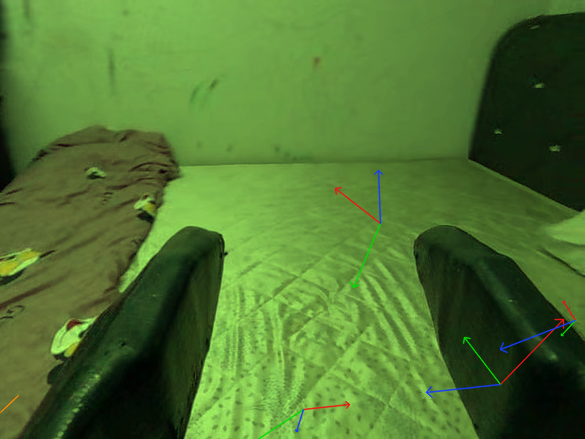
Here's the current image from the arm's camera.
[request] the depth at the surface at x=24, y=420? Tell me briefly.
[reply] Around 44.9 centimetres.
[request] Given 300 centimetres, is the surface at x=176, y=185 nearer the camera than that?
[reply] Yes.
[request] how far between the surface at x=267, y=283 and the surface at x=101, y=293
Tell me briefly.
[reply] Looks like 30.8 centimetres.
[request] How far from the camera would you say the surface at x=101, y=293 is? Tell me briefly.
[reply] Somewhere near 67.4 centimetres.
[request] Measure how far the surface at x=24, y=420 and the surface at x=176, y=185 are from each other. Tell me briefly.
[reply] 84.3 centimetres or so.
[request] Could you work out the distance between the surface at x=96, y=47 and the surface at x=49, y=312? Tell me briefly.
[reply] About 95.3 centimetres apart.
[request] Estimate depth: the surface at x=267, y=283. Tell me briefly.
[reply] 75.0 centimetres from the camera.
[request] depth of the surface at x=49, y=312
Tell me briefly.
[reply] That's 62.6 centimetres.
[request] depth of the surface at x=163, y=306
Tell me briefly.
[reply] I'd estimate 6.3 centimetres.
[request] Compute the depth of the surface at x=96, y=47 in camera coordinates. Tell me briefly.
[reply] Maybe 121.2 centimetres.
